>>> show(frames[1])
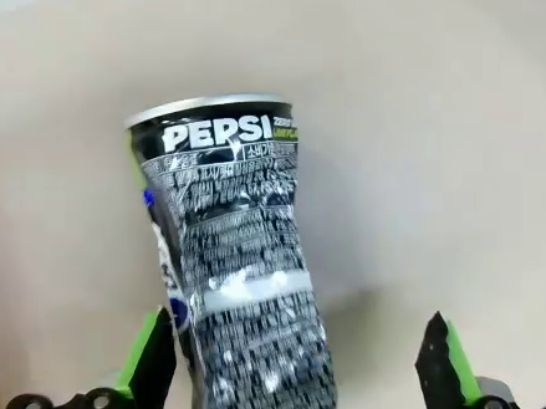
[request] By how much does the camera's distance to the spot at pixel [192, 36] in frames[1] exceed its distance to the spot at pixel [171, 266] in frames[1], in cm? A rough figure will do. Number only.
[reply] 4
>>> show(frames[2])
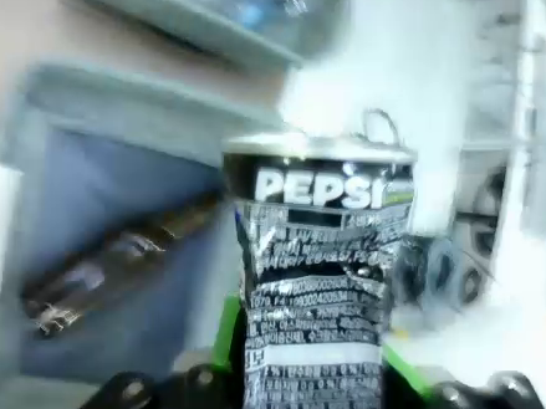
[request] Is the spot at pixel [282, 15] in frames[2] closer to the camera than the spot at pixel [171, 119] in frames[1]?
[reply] no
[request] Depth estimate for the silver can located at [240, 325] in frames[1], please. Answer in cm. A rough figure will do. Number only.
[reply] 12
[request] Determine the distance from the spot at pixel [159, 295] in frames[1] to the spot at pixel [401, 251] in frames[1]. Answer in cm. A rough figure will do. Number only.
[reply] 9
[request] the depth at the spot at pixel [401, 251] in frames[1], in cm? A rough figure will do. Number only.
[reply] 17
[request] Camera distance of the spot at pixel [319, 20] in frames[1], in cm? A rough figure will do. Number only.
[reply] 16
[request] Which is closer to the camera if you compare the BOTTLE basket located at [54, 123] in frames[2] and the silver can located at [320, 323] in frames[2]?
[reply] silver can
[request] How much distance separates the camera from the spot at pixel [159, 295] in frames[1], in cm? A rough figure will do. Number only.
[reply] 16
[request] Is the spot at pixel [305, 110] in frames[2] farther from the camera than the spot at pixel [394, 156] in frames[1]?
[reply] yes
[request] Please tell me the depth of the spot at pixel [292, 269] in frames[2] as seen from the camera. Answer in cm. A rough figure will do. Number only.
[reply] 11
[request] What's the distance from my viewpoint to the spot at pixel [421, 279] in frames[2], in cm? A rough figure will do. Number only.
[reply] 72
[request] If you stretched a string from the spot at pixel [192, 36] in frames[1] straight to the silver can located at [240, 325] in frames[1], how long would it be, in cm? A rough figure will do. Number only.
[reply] 10
